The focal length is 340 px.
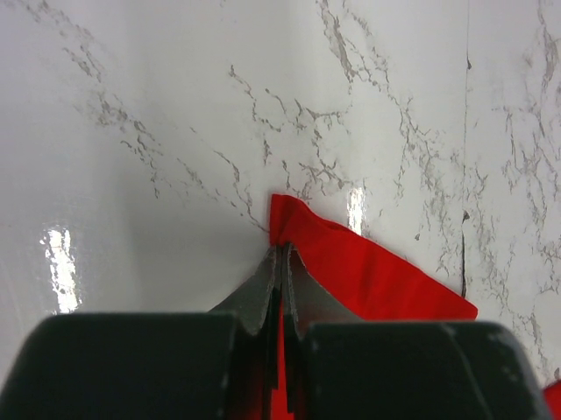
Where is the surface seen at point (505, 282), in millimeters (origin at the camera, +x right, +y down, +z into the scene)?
(144, 46, 222)

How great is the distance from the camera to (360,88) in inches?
6.20

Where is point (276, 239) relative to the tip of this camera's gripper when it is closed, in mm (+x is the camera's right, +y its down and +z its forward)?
(-2, -6, 2)

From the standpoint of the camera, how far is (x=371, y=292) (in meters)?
0.174

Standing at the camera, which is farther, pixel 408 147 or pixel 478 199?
pixel 478 199

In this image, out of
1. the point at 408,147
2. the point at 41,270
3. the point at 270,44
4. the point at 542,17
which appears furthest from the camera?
the point at 542,17

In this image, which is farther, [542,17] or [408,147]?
[542,17]

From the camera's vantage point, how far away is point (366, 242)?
0.553 ft

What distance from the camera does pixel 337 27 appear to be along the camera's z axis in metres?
0.148

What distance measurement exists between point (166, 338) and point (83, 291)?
0.368 ft

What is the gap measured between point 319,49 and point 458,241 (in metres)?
0.132

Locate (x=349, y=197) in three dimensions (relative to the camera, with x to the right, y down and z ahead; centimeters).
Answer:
(3.0, -0.7, 16.4)

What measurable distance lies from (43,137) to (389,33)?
14.9 cm

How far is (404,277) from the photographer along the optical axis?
181 mm

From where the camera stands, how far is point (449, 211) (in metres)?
0.192

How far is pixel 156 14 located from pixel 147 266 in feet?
0.302

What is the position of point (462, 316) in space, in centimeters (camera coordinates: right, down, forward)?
(10.4, 6.2, 20.0)

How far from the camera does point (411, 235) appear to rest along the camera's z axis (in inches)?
7.21

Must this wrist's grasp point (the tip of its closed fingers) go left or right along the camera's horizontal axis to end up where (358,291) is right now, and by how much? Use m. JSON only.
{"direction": "right", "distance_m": 0.038}

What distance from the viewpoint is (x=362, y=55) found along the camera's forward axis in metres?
0.155

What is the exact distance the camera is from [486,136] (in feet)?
0.640

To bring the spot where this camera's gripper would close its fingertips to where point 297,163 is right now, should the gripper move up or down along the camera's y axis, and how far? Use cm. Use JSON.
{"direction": "up", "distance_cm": 4.0}

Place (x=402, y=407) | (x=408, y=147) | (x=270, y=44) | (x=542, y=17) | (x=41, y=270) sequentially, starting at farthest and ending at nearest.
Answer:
(x=542, y=17) → (x=408, y=147) → (x=270, y=44) → (x=41, y=270) → (x=402, y=407)

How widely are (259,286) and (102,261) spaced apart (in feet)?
0.217

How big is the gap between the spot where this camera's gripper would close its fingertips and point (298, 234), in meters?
0.012

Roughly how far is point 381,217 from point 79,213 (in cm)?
13.2

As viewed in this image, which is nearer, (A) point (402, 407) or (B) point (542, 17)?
(A) point (402, 407)
